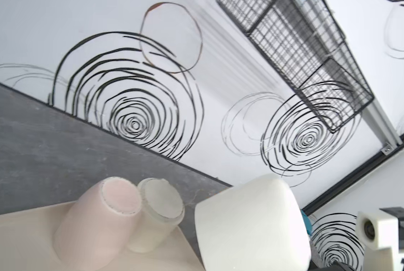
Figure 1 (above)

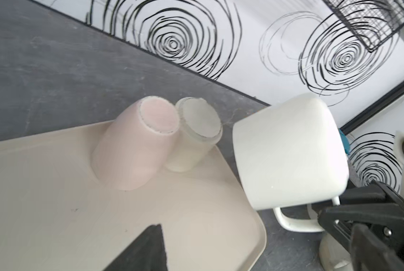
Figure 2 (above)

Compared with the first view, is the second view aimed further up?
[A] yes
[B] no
[B]

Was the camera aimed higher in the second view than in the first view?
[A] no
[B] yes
[A]

